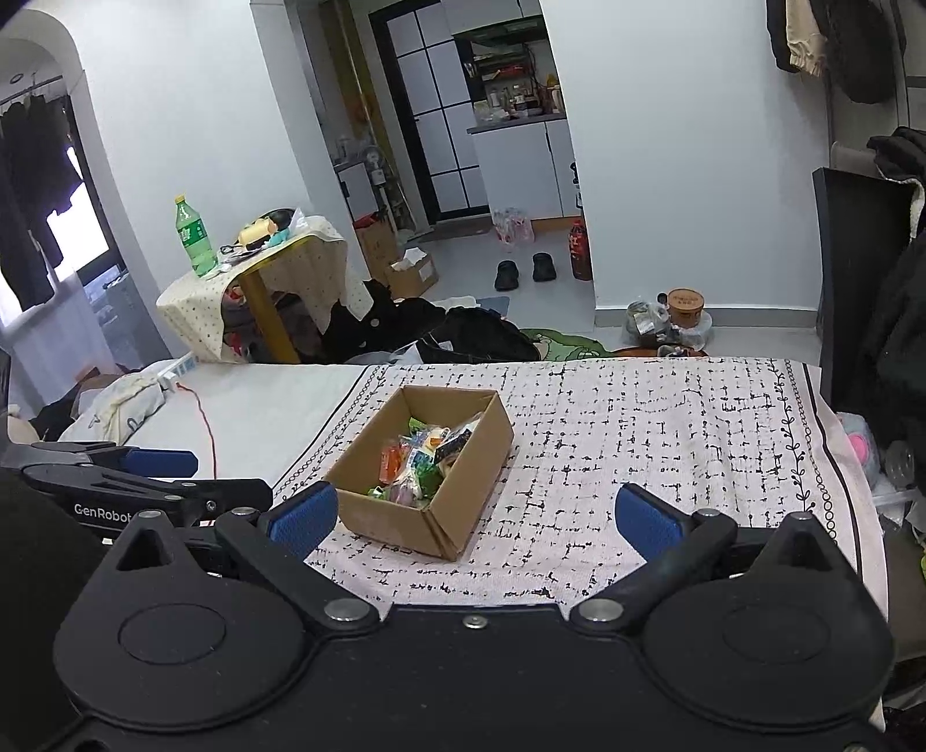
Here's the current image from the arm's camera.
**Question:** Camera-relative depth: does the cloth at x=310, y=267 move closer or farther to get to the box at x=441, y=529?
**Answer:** Closer

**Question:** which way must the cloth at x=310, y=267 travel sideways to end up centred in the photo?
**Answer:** Right

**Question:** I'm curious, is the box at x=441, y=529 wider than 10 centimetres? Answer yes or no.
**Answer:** Yes

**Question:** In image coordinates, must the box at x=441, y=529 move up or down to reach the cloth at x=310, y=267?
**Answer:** Up

